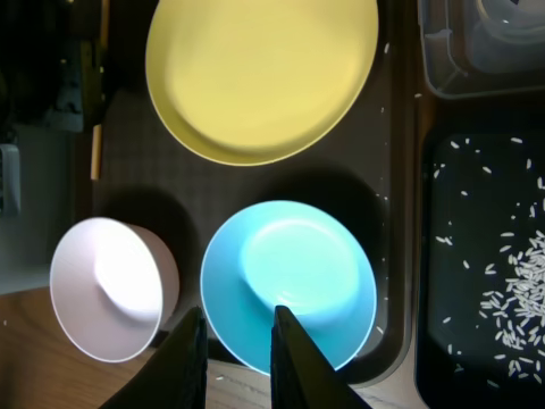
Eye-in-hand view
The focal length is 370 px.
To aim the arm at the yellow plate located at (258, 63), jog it 1.8 cm to the right and 5.1 cm up.
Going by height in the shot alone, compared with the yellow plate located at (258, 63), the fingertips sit lower.
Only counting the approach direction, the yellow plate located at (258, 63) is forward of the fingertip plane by 24.3 cm.
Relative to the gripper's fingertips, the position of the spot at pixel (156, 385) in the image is lower.
